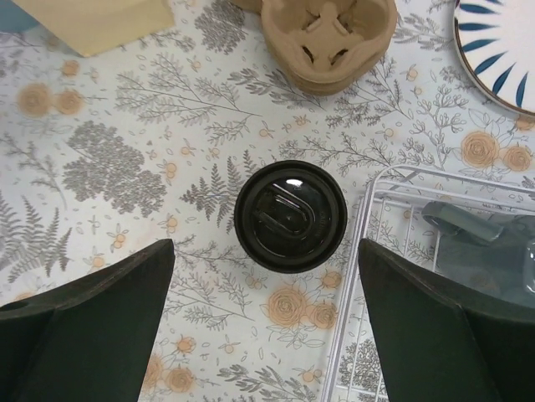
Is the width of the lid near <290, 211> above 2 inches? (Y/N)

Y

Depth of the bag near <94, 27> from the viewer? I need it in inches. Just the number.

12.9

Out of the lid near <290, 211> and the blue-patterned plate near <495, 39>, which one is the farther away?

blue-patterned plate

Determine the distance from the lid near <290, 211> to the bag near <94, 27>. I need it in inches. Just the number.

10.9

